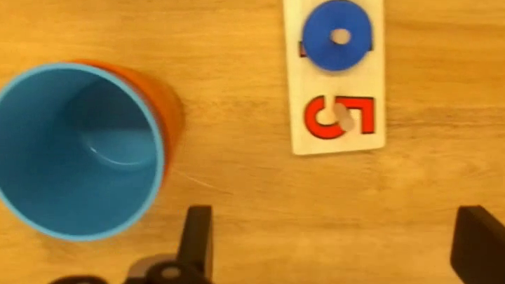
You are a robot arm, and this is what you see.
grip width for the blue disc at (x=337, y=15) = 3.6 cm
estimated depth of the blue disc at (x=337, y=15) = 27.5 cm
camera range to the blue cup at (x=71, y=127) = 31.0 cm
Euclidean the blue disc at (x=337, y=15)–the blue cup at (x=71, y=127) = 16.7 cm
